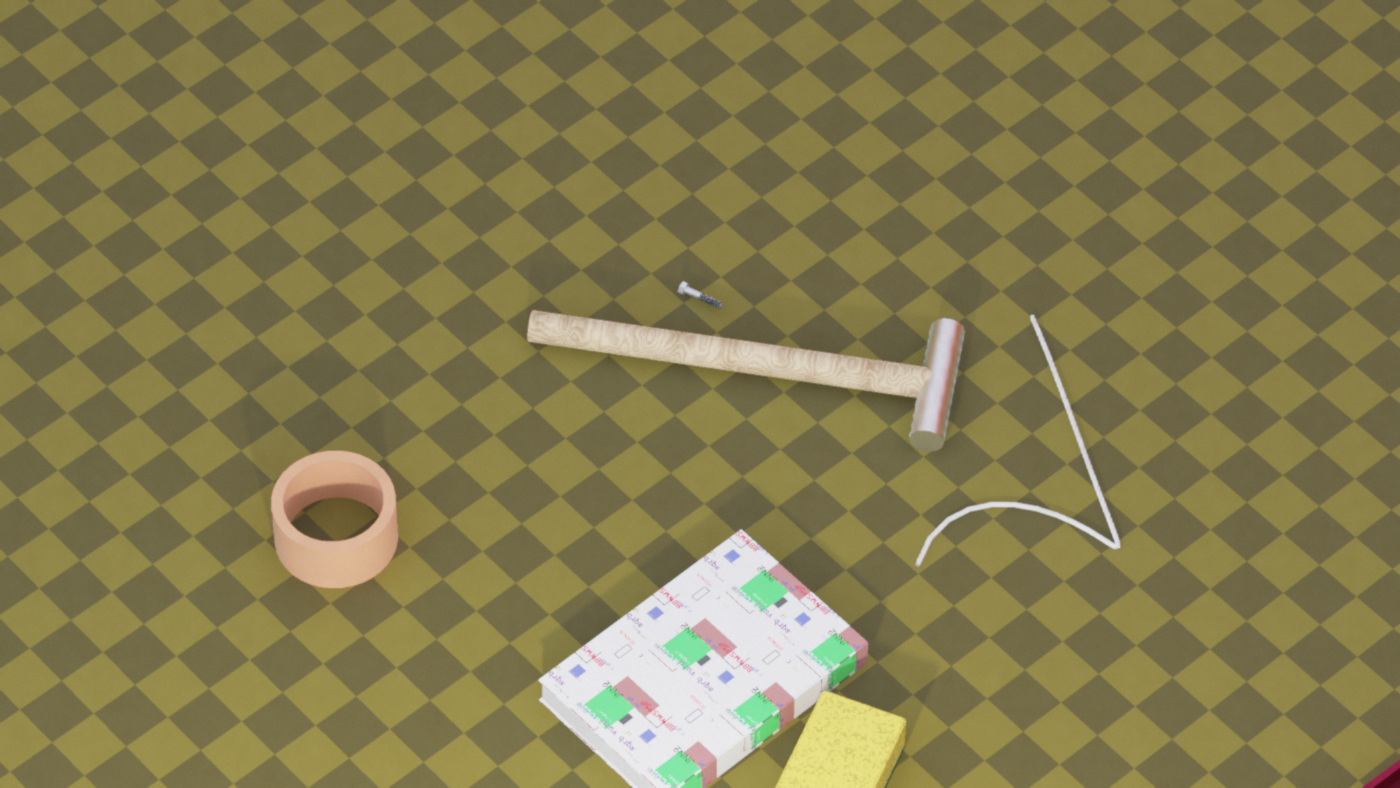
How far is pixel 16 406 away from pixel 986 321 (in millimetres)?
758

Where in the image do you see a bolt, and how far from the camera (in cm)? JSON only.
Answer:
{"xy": [698, 295], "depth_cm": 441.9}

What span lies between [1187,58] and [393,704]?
88.8cm

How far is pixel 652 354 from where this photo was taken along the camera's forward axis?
172.17 inches

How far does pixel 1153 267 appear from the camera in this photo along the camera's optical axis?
4447 mm

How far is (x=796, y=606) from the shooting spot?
13.832 ft

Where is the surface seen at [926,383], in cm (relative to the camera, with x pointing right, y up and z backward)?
(17.5, 0.8, -434.6)

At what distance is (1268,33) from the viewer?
4.594 metres

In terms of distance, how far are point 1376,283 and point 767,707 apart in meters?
0.641

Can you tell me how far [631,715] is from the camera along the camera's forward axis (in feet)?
13.636

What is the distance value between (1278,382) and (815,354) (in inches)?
14.21

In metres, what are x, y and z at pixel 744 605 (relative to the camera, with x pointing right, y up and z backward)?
(0.033, -0.158, -4.216)

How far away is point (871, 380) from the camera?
435.3 cm

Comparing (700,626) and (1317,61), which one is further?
(1317,61)

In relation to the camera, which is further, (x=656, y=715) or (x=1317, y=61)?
(x=1317, y=61)

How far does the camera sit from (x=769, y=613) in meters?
4.212

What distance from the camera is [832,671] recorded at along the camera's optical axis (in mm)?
4184
